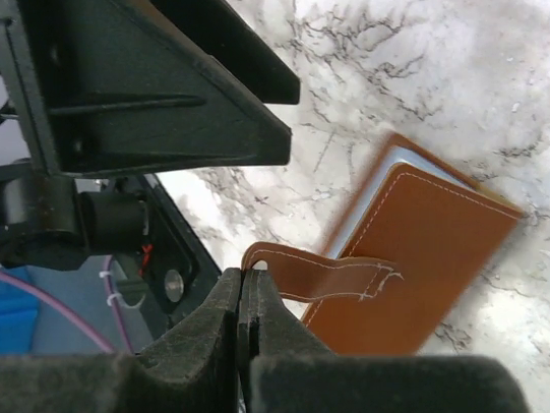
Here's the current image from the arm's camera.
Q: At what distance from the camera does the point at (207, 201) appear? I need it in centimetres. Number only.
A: 38.3
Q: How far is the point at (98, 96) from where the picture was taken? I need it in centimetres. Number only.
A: 14.6
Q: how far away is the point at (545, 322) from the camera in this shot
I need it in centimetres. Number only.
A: 20.1
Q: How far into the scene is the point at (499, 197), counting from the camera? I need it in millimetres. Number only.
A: 216
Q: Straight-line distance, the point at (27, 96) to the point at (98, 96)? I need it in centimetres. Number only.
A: 2.1
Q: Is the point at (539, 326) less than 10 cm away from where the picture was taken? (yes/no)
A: No
